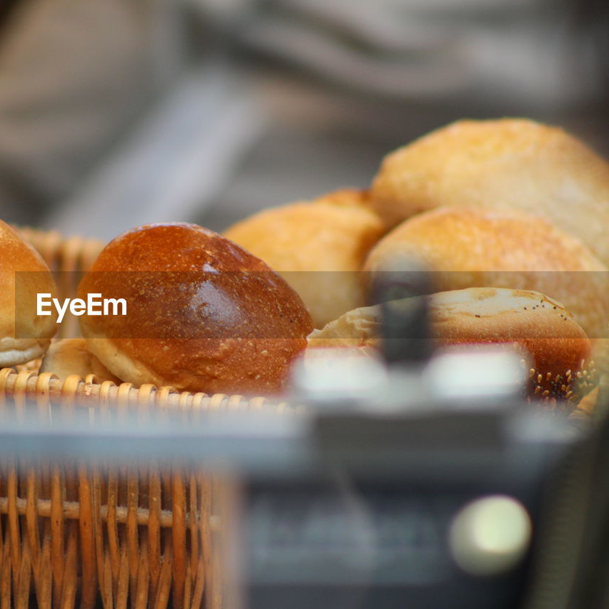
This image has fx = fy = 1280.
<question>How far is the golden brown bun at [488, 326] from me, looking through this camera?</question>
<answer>Approximately 45.8 centimeters.</answer>
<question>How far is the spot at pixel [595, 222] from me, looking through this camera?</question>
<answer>Approximately 57.4 centimeters.</answer>
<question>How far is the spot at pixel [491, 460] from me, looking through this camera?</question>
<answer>Approximately 29.3 centimeters.</answer>
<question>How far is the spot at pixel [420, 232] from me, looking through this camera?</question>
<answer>Approximately 54.1 centimeters.</answer>
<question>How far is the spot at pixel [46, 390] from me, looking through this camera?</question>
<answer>Approximately 43.3 centimeters.</answer>
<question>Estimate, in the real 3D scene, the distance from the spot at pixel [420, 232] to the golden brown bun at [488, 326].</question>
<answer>Approximately 9.2 centimeters.</answer>
